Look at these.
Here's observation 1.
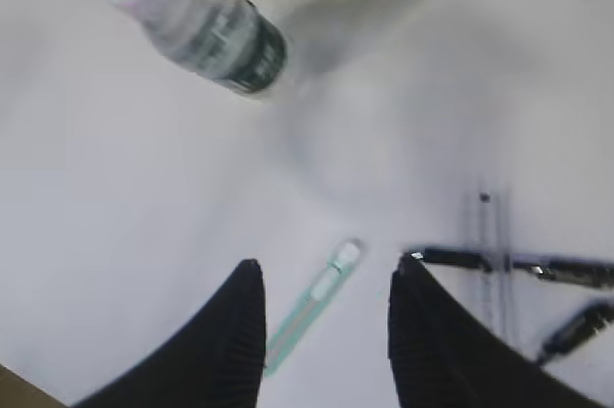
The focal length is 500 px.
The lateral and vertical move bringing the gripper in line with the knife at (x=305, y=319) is 1.1 centimeters left and 19.4 centimeters down.
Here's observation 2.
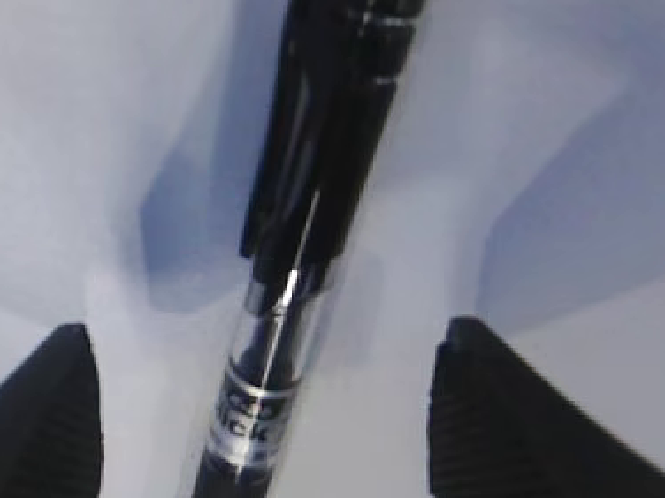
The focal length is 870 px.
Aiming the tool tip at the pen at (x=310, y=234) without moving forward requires 0.7 centimeters right and 1.6 centimeters up.
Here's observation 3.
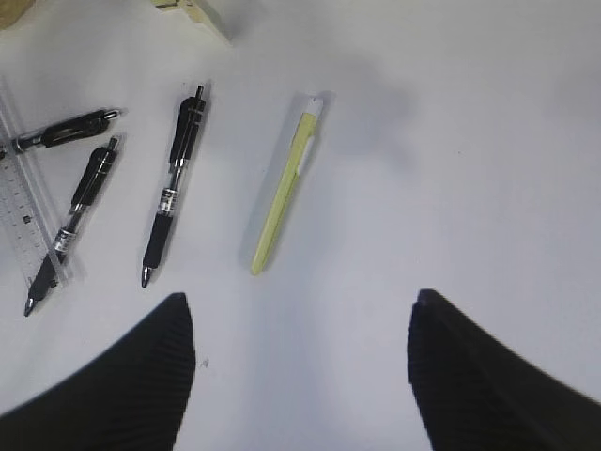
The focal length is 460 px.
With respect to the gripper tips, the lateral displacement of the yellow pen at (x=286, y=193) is 0.4 centimeters left.
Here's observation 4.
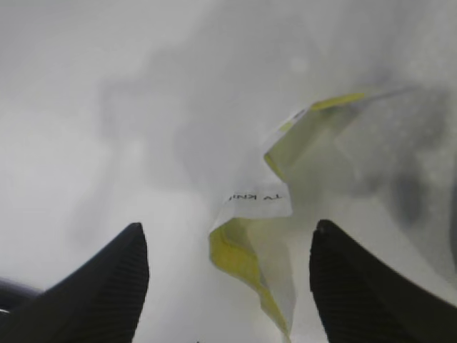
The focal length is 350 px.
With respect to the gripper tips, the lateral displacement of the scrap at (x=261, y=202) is 1.7 centimeters right.
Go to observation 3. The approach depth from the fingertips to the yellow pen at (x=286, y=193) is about 18.8 centimeters.
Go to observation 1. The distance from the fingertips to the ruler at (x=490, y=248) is 25.9 centimeters.
